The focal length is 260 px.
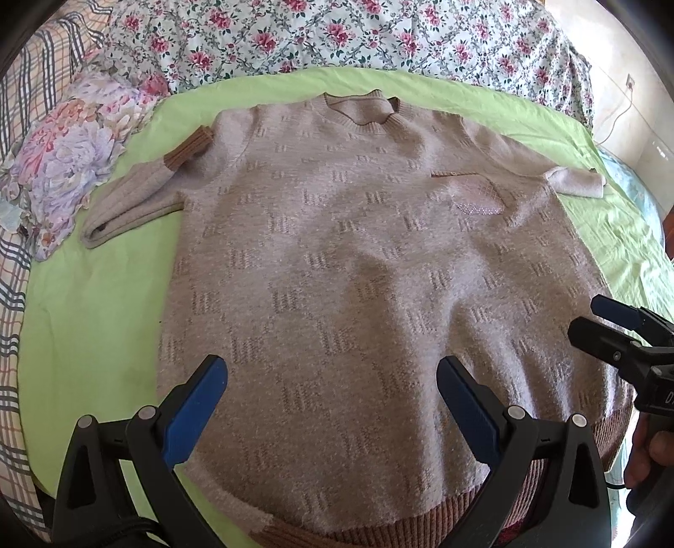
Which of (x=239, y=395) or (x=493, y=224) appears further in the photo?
(x=493, y=224)

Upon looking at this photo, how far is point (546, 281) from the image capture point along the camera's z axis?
0.214 metres

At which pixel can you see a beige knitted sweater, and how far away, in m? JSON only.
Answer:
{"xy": [358, 261], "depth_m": 0.214}

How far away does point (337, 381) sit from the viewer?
0.164m

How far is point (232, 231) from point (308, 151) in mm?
156

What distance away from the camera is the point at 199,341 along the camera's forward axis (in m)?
0.170

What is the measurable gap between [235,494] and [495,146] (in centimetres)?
55.9

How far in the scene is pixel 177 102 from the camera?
1.207ft

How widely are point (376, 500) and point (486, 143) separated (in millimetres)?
496

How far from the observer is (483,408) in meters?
0.066

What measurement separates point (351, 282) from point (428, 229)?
0.335 feet

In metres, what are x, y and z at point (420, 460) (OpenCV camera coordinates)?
(0.056, 0.112, 0.129)

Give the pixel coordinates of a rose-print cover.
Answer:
(337,38)

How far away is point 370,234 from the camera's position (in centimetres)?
23.2

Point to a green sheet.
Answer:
(97, 320)

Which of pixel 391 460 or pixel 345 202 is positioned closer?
pixel 391 460

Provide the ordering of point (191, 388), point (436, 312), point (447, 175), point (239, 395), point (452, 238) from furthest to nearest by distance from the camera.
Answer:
point (447, 175) → point (452, 238) → point (436, 312) → point (239, 395) → point (191, 388)

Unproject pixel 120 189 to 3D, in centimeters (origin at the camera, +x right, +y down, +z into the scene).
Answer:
(-28.5, -12.6, 24.4)

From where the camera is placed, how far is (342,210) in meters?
0.246

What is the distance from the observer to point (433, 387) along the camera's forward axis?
161 mm
